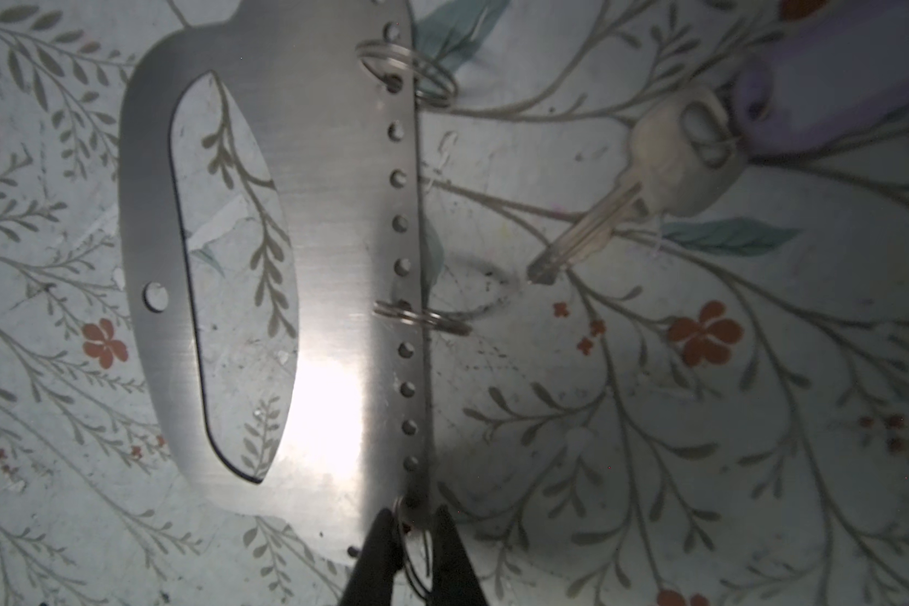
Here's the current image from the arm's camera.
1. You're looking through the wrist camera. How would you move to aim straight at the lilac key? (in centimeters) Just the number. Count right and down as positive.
+7.9, -9.3
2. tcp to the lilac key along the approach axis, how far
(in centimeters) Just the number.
2.6
